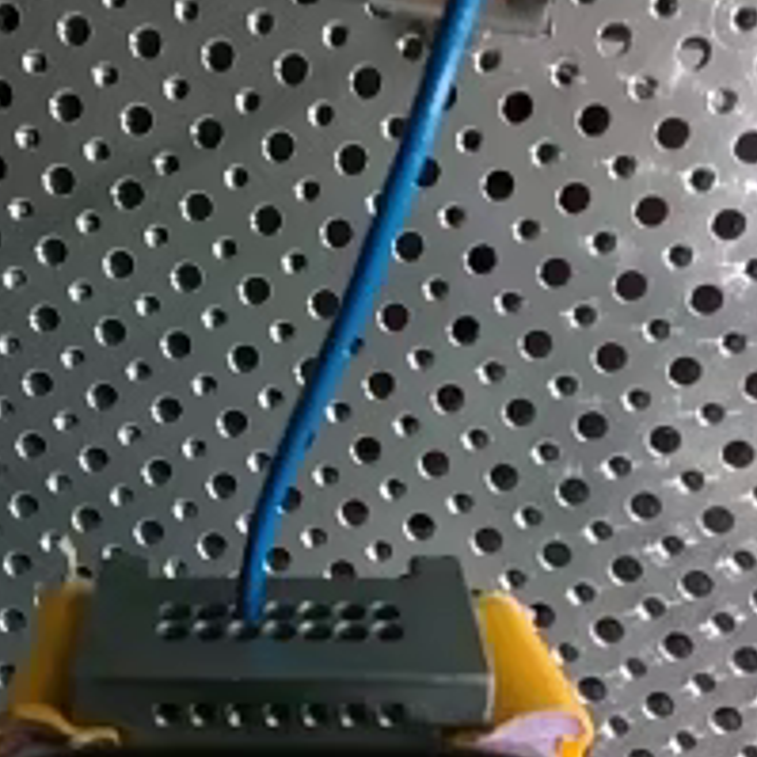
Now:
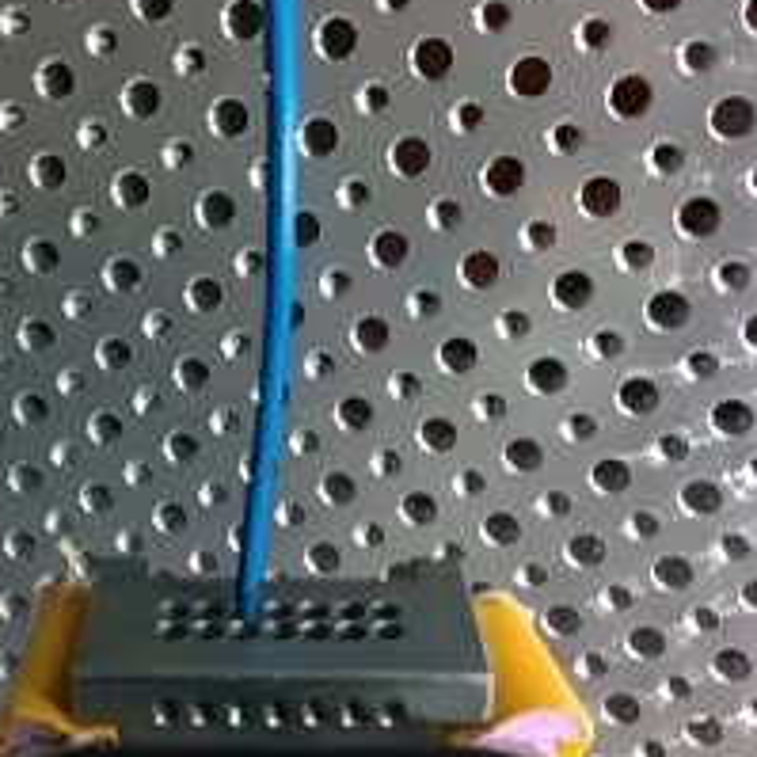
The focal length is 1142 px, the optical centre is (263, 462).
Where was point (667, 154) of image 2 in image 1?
hidden
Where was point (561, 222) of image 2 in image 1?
hidden
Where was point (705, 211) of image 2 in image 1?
hidden
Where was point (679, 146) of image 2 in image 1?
hidden
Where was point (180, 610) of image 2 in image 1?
on the gripper
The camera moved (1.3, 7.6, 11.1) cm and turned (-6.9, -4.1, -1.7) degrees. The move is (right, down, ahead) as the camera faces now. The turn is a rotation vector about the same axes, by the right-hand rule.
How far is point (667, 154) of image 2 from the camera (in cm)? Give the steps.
In image 1: hidden, so can't triangulate
Depth ≈ 23.6 cm
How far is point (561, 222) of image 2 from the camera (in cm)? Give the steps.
In image 1: hidden, so can't triangulate
Depth ≈ 24.2 cm
